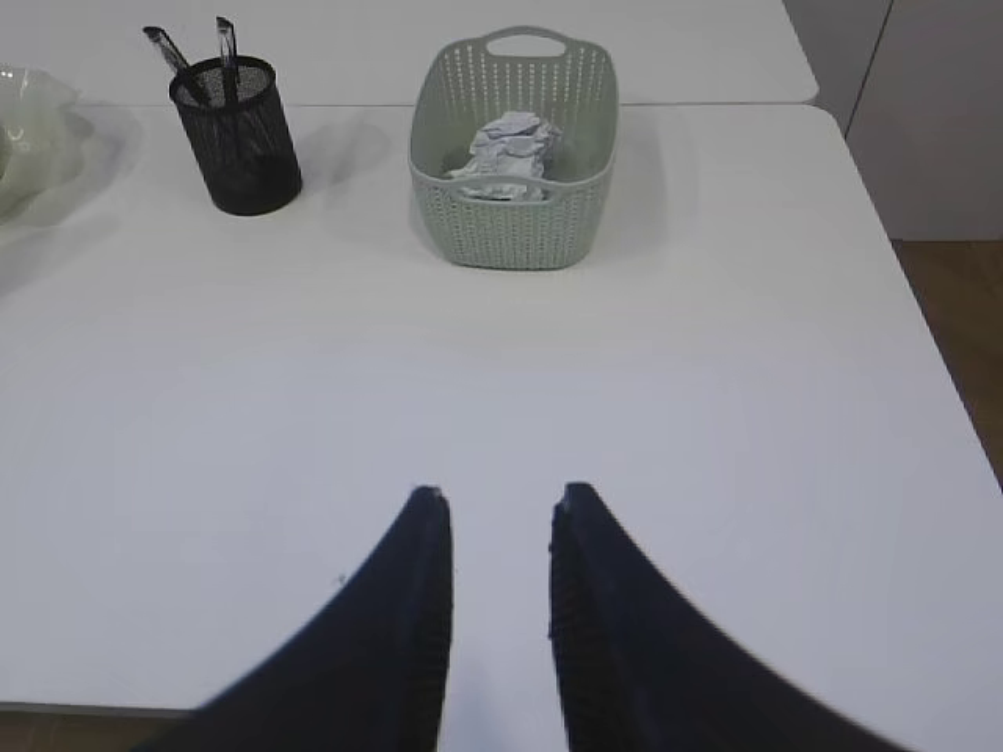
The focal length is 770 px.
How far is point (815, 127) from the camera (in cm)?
71.9
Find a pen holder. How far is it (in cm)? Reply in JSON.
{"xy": [242, 144], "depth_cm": 61.1}
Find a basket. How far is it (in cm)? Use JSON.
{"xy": [472, 85], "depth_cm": 69.0}
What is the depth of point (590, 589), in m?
0.086
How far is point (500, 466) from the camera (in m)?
0.483
